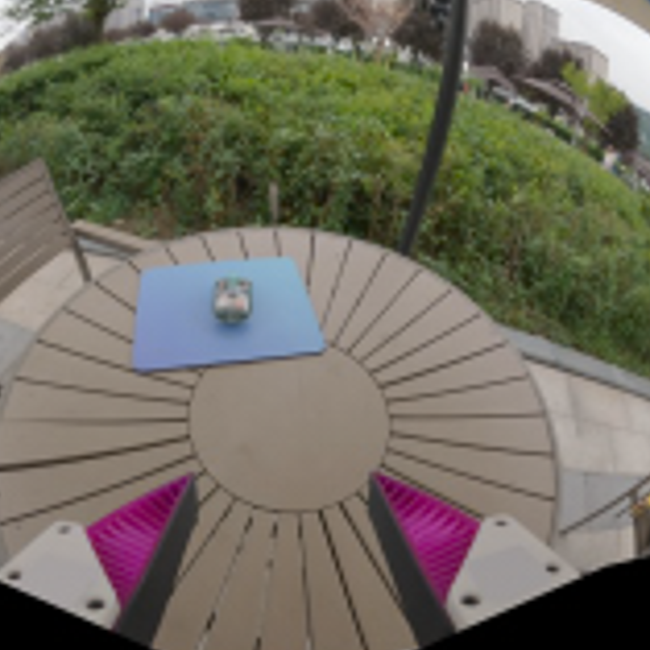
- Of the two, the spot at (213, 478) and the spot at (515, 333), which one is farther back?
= spot at (515, 333)
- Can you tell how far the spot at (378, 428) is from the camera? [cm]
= 42.8
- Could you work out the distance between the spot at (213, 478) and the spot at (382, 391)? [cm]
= 24.0
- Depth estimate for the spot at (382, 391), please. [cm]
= 46.8
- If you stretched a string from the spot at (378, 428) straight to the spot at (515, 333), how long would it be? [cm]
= 164.3
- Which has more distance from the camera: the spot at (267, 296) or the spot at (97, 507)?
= spot at (267, 296)
